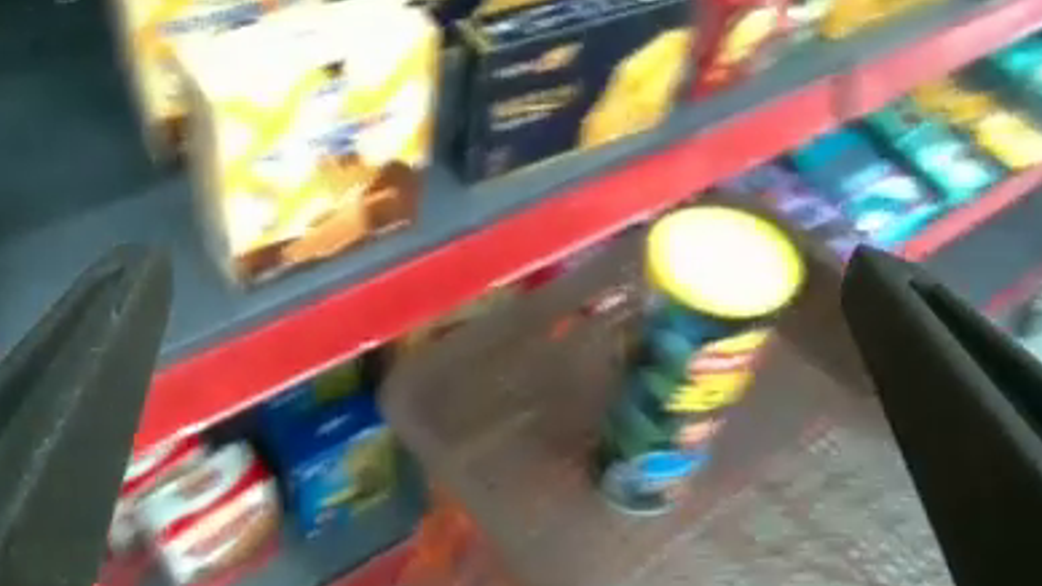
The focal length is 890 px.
[request] In this image, is the yellow lid at (x=719, y=255) narrower than 10cm? Answer yes or no.
[reply] Yes
